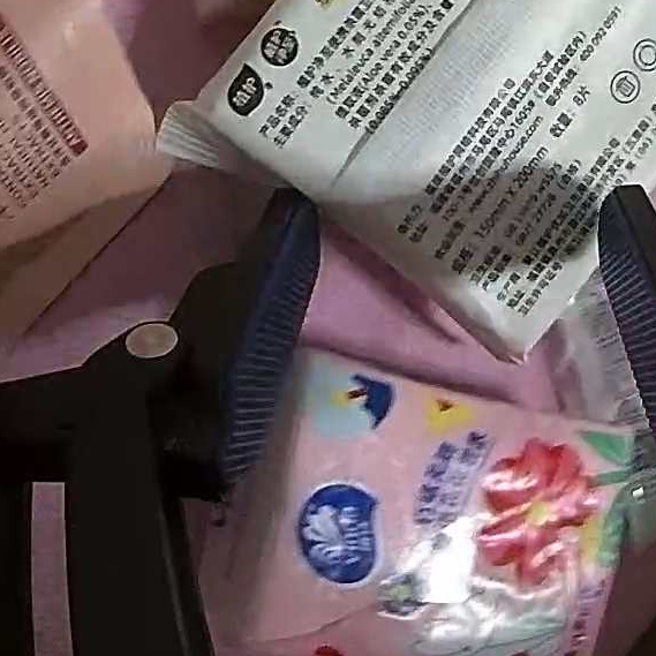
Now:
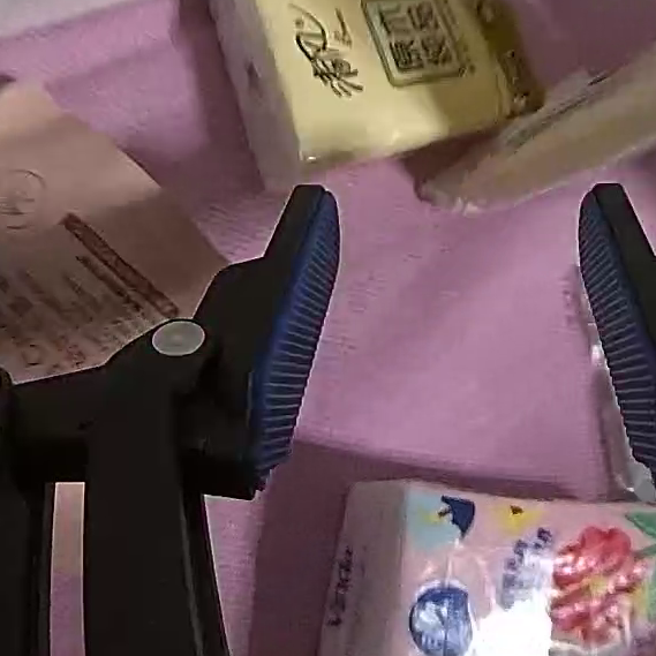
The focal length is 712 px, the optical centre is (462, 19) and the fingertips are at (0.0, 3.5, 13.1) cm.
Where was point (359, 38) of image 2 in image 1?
out of view
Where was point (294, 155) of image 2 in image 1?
out of view
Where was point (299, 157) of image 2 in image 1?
out of view
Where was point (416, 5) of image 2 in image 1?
out of view
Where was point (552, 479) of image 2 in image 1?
[494, 375]
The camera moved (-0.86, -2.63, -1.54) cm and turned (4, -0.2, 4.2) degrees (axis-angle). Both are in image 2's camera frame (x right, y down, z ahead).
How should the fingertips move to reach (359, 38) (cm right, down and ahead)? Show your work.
In image 1: out of view, so can't triangulate
Depth by eye ~ 15.7 cm
Right of the camera = (x - centre x) * depth / focal length = (359 - 462) * 15.7 / 712 = -2.3 cm
Down from the camera = (y - centre y) * depth / focal length = (38 - 19) * 15.7 / 712 = 0.4 cm
Offset = (right, down, depth) - fingertips = (-2.3, 0.4, 15.7) - (0.0, 3.5, 13.1) = (-2.3, -3.1, 2.6) cm
If I closed now, would that point be between the fingertips? no
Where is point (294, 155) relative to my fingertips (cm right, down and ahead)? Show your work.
In image 1: out of view, so can't triangulate
Depth by eye ~ 14.2 cm
Right of the camera ~ -3.5 cm
Down from the camera ~ 2.8 cm
Offset = (right, down, depth) - fingertips = (-3.5, 2.8, 14.2) - (0.0, 3.5, 13.1) = (-3.5, -0.7, 1.1) cm
If I closed now, would that point be between the fingertips? maybe
